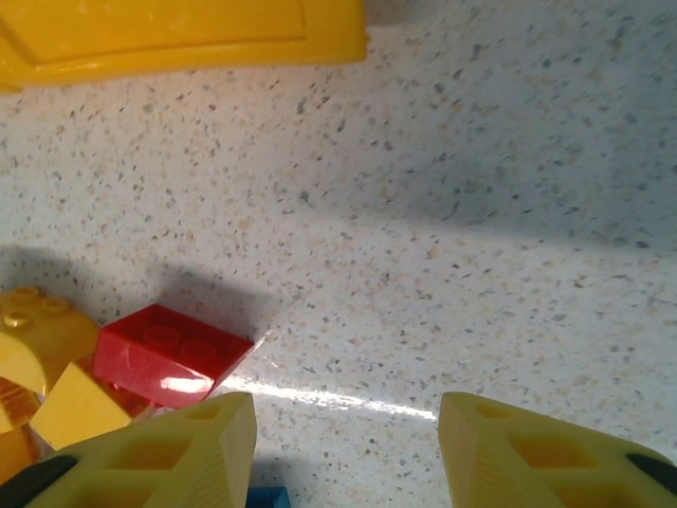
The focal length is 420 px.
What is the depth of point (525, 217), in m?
0.138
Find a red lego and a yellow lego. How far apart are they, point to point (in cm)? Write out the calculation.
Red lego: pixel (159, 354), depth ≈ 14.4 cm
Yellow lego: pixel (46, 333), depth ≈ 16.4 cm
Gap across the image ≈ 5.4 cm
Depth gap = 16.4 - 14.4 = 2.0 cm
Distance = sqrt(gap across the image^2 + depth gap^2) = sqrt(5.4^2 + 2.0^2) = 5.8 cm
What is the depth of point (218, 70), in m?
0.151
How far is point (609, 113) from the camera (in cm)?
12.7
